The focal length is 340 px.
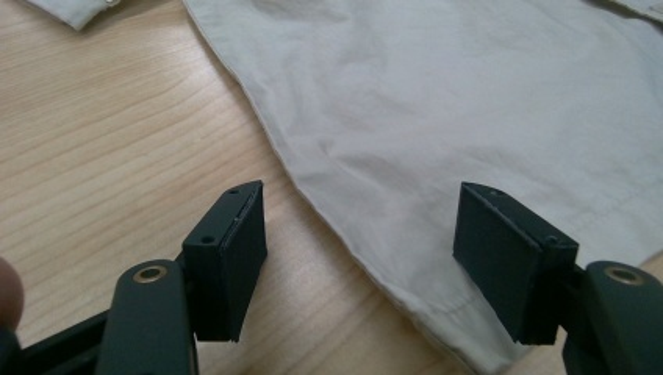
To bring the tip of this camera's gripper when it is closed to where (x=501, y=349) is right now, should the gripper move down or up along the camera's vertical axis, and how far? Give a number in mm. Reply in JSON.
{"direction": "down", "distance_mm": 31}

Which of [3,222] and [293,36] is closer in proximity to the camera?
[3,222]

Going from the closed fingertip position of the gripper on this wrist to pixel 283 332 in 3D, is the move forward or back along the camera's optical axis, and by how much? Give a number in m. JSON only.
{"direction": "back", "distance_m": 0.019}

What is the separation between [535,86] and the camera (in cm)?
14.3

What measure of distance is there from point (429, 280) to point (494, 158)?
5.9 cm

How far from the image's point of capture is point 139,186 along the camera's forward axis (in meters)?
0.118

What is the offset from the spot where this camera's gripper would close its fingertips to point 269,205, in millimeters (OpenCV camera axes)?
(-30, -1, 1)

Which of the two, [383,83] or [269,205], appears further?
[383,83]

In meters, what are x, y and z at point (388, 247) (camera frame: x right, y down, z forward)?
(0.017, 0.018, 0.100)

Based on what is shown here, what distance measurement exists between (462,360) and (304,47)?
134mm

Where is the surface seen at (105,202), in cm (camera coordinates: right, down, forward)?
(-7.7, 0.5, 11.4)

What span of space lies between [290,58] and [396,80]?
0.155 ft

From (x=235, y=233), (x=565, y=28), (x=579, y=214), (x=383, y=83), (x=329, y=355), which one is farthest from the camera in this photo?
(x=565, y=28)

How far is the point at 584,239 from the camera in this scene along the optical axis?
0.342ft

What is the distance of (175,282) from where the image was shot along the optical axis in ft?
0.198

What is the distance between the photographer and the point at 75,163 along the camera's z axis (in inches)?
4.81

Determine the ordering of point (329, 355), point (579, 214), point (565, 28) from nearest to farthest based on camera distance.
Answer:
point (329, 355) → point (579, 214) → point (565, 28)

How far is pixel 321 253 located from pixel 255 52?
3.85 inches

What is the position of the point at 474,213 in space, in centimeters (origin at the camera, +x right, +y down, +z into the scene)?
(3.5, 0.6, 8.3)

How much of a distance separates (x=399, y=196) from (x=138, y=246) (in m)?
0.086

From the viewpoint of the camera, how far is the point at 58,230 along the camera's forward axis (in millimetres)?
109

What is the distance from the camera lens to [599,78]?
14.5 cm

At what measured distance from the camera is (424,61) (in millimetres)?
148

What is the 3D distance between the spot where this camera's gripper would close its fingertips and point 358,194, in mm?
6

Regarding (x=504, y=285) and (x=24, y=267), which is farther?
(x=24, y=267)

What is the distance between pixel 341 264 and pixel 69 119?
4.76 inches

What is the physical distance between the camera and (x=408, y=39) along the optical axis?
0.155 metres
